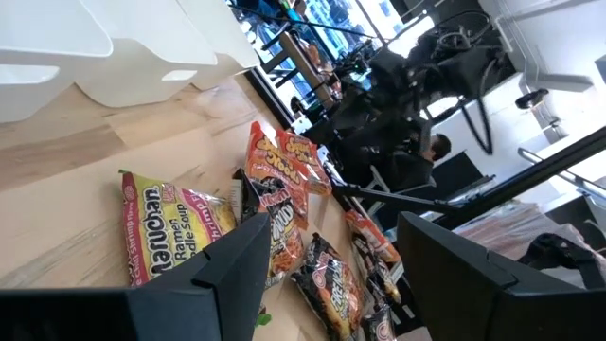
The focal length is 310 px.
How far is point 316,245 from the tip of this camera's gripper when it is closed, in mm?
387

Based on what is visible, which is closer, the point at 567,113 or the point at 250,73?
the point at 250,73

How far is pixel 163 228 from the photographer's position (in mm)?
233

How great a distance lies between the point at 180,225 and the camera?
0.797 feet

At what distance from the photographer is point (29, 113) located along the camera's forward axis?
21.1 centimetres

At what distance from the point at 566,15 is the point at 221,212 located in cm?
302.1

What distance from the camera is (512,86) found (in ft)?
9.430

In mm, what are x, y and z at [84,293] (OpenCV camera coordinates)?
(-26, 14, 35)

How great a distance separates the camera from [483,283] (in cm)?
6.3

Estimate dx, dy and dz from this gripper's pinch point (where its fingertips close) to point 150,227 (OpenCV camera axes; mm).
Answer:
(-128, 22, 121)

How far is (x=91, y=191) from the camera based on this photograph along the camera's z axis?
229 millimetres

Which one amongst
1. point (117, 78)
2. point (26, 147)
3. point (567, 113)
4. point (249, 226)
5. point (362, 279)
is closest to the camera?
point (249, 226)

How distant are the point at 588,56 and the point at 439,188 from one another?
4.829 ft

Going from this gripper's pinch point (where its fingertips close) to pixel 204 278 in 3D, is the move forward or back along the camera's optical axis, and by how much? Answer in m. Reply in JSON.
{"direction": "back", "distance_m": 0.048}

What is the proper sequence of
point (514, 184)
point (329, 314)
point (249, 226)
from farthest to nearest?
point (514, 184) > point (329, 314) > point (249, 226)

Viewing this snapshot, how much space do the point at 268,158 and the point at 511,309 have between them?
40.2 centimetres

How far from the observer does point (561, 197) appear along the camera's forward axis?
8.791 ft

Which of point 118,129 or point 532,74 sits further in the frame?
point 532,74

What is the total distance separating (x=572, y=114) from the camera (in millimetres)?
2619

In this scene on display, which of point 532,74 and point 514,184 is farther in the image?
point 532,74

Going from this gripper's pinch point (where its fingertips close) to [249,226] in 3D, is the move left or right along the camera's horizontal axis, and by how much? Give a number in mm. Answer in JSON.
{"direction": "left", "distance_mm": 27}

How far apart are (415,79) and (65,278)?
1.462 feet

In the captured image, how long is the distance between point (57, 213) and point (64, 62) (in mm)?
96

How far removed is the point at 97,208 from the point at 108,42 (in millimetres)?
119

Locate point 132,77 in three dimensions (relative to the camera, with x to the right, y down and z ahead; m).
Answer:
(-0.155, -0.086, 0.271)

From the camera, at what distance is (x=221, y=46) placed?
0.550m

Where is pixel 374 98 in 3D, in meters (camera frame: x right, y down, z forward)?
(0.104, -0.114, 0.466)
